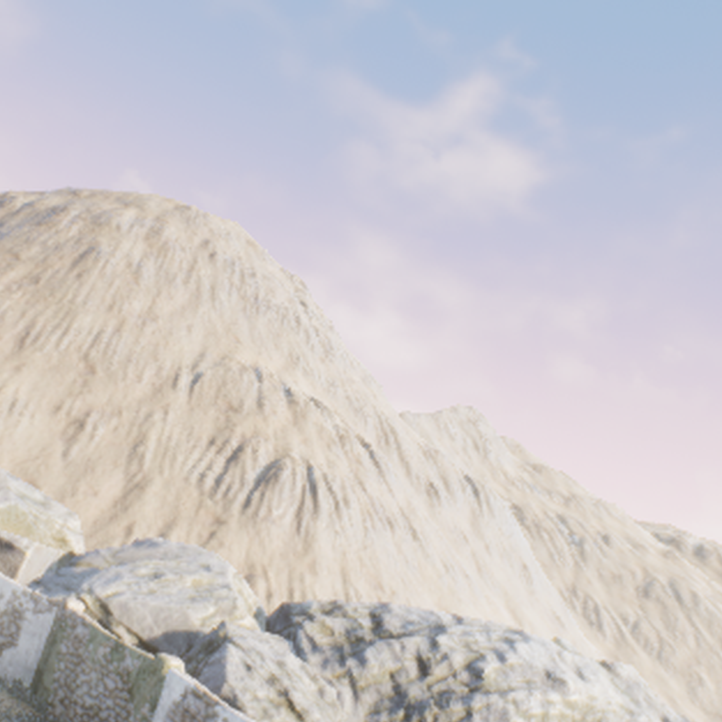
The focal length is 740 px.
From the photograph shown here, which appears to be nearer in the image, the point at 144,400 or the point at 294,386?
the point at 144,400

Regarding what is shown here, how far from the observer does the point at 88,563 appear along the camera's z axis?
3159 centimetres

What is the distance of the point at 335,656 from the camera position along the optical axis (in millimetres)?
26307

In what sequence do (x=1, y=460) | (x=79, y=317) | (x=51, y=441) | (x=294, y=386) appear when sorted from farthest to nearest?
(x=294, y=386)
(x=79, y=317)
(x=51, y=441)
(x=1, y=460)

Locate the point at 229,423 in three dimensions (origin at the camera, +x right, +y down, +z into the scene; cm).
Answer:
(-1195, 545, 6477)

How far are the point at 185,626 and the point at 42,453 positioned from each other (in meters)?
31.6

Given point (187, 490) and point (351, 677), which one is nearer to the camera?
point (351, 677)

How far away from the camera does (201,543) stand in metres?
49.9

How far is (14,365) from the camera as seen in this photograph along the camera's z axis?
5965 centimetres

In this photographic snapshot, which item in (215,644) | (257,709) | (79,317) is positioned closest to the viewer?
(257,709)

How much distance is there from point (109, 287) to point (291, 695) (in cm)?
6097

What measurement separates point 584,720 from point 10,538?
22255mm

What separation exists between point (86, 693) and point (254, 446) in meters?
39.3

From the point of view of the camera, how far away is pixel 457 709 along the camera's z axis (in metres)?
24.0

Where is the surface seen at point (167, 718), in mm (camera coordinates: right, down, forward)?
(-5243, 9416, 19743)

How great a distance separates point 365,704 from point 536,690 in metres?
5.75

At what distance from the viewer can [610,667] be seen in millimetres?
31361

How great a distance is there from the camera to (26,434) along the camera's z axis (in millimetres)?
53373

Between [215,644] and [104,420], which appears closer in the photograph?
[215,644]

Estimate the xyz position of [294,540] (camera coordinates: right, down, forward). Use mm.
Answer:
(-5151, 12822, 53852)

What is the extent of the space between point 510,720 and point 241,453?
38826 millimetres

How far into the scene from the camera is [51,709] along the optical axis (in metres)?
23.1

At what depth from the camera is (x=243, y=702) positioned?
2112 centimetres
